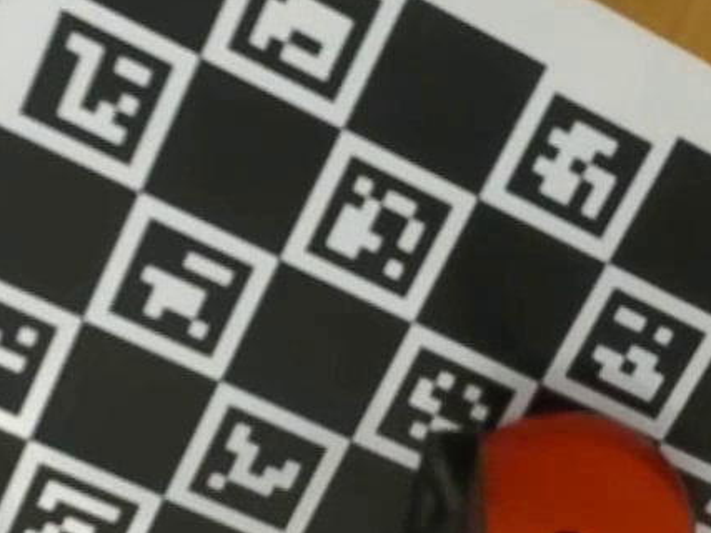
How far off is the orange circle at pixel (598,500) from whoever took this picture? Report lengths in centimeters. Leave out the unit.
16.4
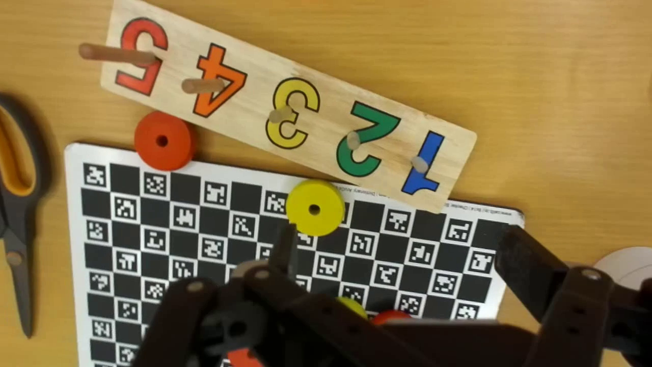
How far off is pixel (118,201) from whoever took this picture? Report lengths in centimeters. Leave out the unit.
24.8
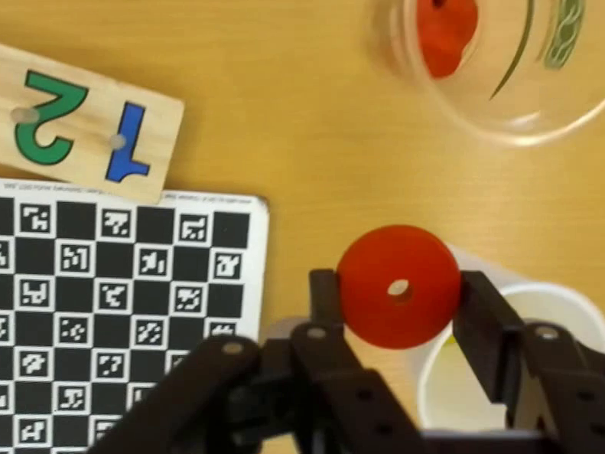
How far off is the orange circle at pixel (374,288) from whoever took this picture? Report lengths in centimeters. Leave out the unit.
15.7
